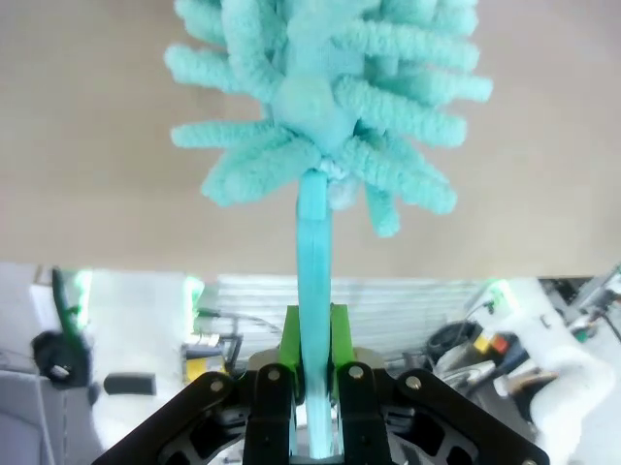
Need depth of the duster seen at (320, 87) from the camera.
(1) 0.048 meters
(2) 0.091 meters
2
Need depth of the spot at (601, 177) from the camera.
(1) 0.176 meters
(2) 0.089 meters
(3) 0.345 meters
3
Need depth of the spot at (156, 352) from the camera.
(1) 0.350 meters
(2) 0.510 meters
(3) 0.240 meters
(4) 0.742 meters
1
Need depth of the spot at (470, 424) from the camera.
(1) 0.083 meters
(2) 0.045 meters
1
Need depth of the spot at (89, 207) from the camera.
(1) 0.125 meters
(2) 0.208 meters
2
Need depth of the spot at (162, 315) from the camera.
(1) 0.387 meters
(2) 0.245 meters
1
